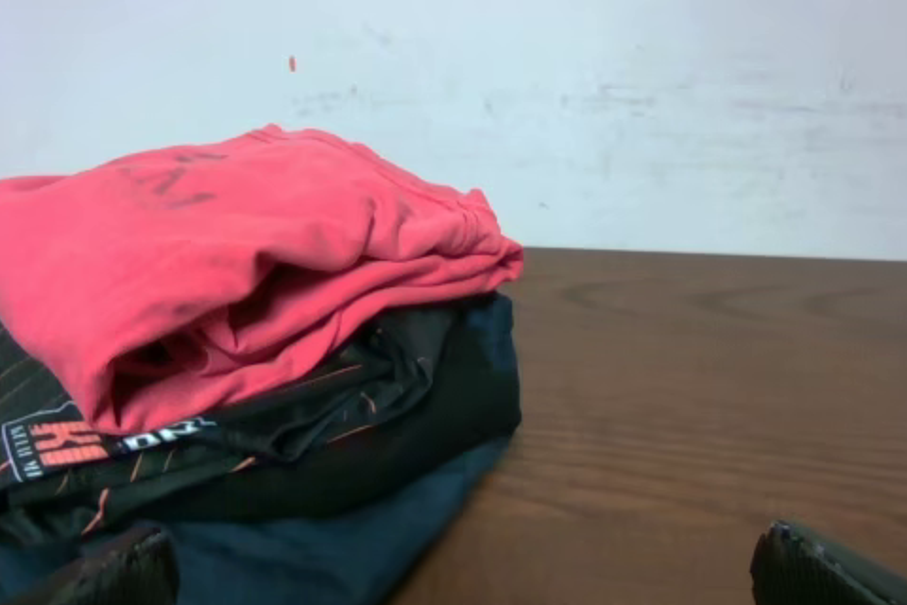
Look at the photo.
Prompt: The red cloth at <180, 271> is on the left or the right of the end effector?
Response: Left!

